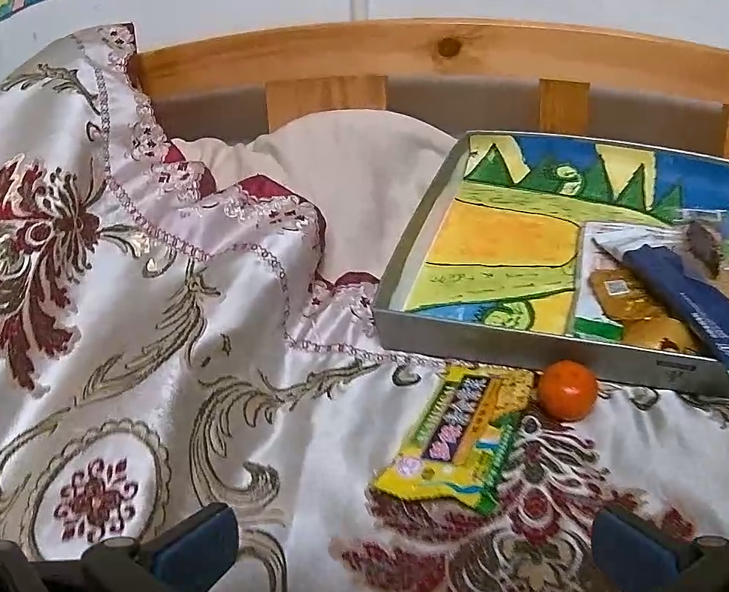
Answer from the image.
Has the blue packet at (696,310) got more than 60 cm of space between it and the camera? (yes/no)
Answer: no
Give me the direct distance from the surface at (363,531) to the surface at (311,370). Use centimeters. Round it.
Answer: 13 cm
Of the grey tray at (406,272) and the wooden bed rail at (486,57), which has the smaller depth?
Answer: the grey tray
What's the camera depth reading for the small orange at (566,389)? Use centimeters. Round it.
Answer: 28 cm
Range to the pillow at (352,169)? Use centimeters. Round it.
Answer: 47 cm
